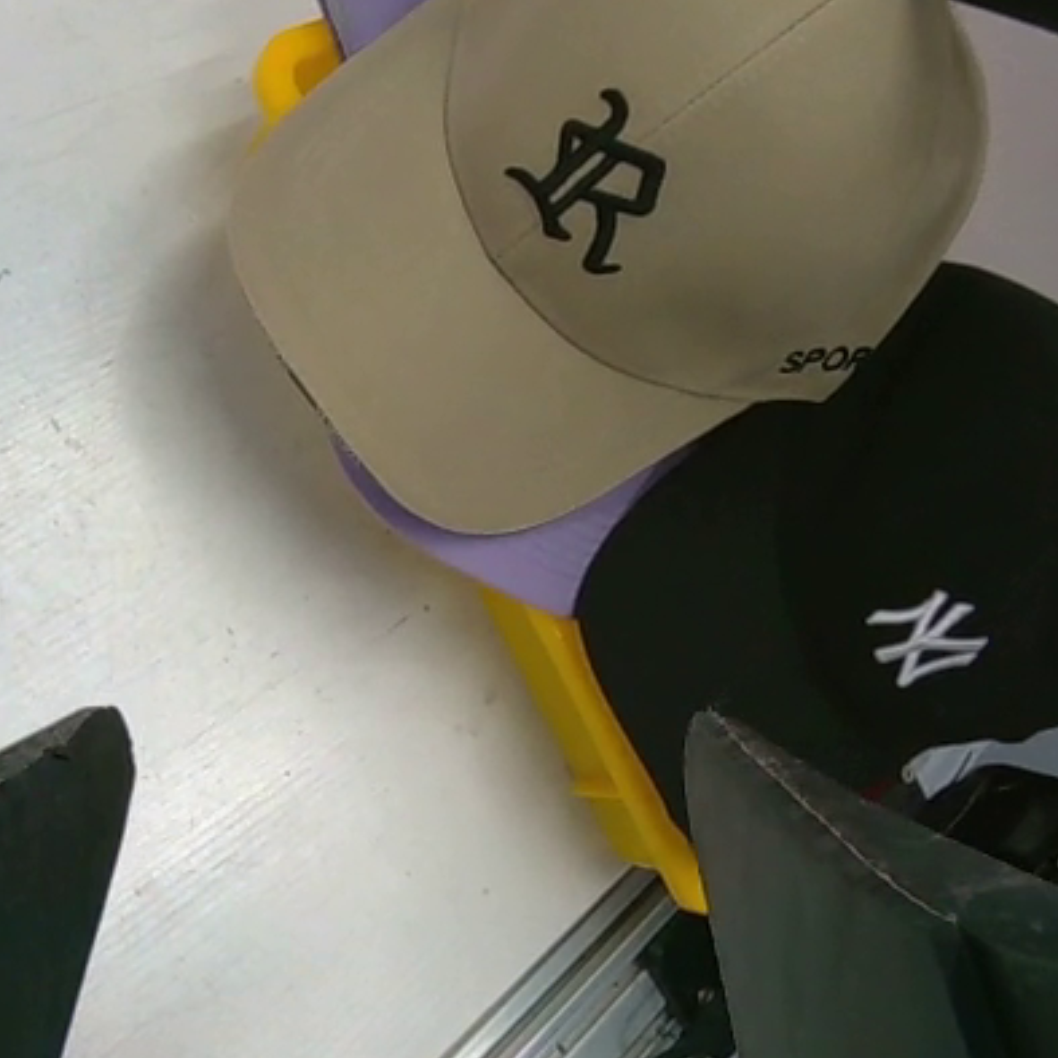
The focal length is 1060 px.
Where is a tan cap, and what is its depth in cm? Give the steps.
Location: (602, 208)
Edge pixels: (277, 347), (966, 39)
Size in the image = √((966 - 277)² + (347 - 39)²) = 755 px
Actual size ≈ 21.1 cm
Distance = focal length · actual size / size in the image = 1060 · 21.1 / 755 = 29.6 cm
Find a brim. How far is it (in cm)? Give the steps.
Location: (471, 409)
Edge pixels: (333, 73), (582, 506)
Size in the image = √((582 - 333)² + (506 - 73)²) = 499 px
Actual size ≈ 16.4 cm
Distance = focal length · actual size / size in the image = 1060 · 16.4 / 499 = 34.8 cm
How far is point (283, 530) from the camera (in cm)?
41.3
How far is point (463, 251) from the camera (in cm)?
32.3
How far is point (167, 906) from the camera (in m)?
0.378
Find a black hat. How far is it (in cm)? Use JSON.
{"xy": [949, 554], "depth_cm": 34.9}
